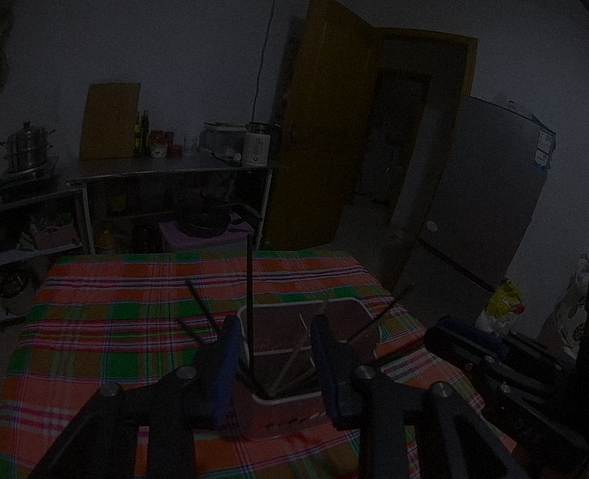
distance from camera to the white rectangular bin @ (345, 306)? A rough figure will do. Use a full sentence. Relative to the camera, the white rectangular bin @ (345, 306) sits at a depth of 0.3 m.
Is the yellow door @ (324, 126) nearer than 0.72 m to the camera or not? no
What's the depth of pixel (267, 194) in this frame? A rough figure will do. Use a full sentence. The distance from the camera to pixel (267, 194) is 1.5 m.
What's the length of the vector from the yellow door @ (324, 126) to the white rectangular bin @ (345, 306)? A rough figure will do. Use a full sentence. The straight-line distance between the yellow door @ (324, 126) and the white rectangular bin @ (345, 306) is 1.6 m.
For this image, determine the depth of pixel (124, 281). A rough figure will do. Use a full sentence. Pixel (124, 281) sits 0.4 m from the camera.
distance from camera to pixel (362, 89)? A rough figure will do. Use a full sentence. The camera depth at pixel (362, 89) is 1.7 m.
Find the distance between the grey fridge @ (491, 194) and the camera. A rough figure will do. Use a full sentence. From the viewpoint of this photo, the grey fridge @ (491, 194) is 0.9 m away.
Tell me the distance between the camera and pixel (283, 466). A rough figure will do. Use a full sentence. Measured from the camera, pixel (283, 466) is 0.2 m away.
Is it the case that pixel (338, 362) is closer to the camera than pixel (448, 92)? yes
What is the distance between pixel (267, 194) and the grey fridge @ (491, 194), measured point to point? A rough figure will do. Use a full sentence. A straight line from pixel (267, 194) to the grey fridge @ (491, 194) would be 1.2 m long.
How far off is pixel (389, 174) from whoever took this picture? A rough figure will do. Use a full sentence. Measured from the camera, pixel (389, 174) is 3.8 m away.
